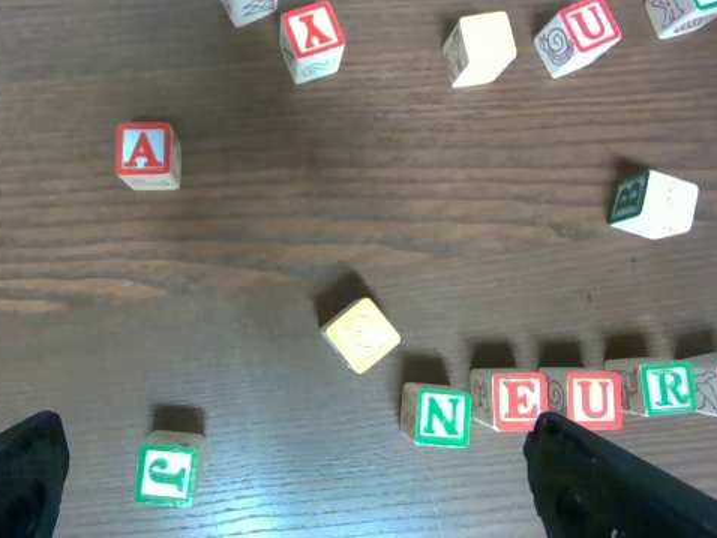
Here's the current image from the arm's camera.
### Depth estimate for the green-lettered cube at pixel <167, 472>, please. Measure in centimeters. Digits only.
24.8

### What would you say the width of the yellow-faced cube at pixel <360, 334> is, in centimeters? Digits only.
3.1

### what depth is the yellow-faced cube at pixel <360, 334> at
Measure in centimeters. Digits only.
26.0

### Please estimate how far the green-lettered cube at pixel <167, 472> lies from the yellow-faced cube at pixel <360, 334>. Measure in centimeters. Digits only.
12.2

